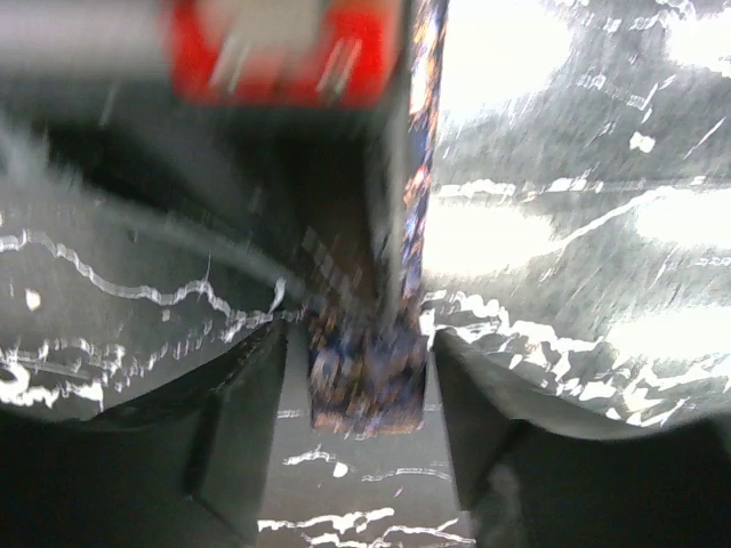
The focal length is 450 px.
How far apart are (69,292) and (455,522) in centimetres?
18.5

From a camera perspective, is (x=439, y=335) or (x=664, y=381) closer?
(x=439, y=335)

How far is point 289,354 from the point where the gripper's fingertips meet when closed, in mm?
28

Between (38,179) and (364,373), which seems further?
(364,373)

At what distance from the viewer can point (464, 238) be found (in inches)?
5.90

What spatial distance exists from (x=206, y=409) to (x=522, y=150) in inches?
4.67

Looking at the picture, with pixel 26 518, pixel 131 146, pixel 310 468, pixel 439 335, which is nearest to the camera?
pixel 26 518

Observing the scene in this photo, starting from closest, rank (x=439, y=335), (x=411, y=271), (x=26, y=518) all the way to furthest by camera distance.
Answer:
1. (x=26, y=518)
2. (x=411, y=271)
3. (x=439, y=335)

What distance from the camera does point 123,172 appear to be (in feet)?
0.258

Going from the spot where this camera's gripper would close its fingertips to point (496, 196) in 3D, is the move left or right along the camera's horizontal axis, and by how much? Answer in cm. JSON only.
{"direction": "right", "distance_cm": 4.4}

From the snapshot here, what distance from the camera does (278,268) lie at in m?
0.099

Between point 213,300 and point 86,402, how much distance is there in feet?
0.199

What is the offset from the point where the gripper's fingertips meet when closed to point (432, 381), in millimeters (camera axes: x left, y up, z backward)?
(-27, -21, -22)

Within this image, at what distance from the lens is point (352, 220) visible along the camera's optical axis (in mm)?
78

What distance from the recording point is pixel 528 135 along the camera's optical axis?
139 mm

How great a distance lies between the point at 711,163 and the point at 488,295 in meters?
0.088

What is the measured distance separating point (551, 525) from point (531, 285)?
0.349 feet

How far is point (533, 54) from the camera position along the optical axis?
130 mm

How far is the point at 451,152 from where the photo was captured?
13.8 cm

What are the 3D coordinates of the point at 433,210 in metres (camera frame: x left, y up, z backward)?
(-0.022, 0.022, -0.145)

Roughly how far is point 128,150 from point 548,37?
11.9 cm

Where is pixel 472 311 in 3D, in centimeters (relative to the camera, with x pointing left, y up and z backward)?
(-3.8, -1.2, -16.1)

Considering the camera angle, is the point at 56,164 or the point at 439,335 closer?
the point at 56,164

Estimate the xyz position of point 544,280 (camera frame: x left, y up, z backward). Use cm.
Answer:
(-6.4, -0.1, -16.0)

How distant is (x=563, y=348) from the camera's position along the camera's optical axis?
6.84 inches

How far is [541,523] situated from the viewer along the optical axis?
6.7 cm

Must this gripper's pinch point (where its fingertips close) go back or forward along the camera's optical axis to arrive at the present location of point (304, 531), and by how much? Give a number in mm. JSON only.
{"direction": "forward", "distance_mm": 44}
